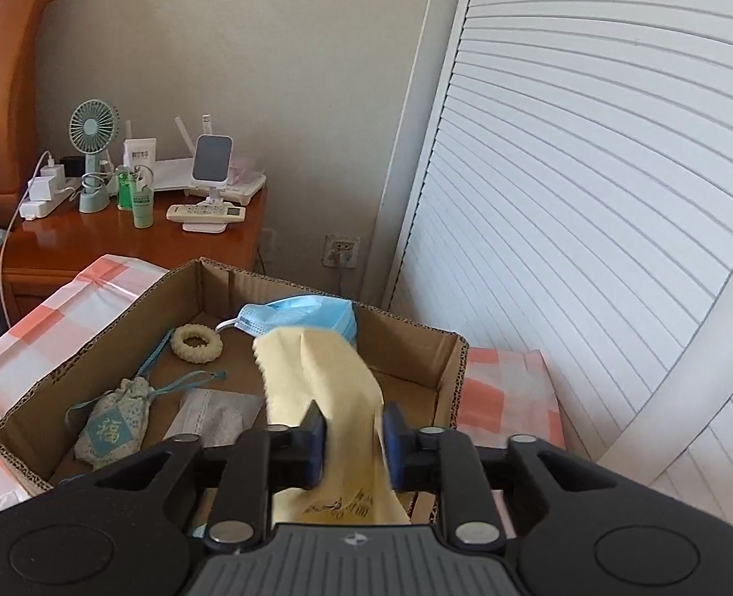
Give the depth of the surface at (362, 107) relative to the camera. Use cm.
84.9
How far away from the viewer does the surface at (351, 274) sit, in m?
1.094
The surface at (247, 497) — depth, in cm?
6.4
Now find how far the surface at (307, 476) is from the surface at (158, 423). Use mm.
236
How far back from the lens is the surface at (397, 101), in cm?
85.0
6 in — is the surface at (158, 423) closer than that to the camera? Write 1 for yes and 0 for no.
0
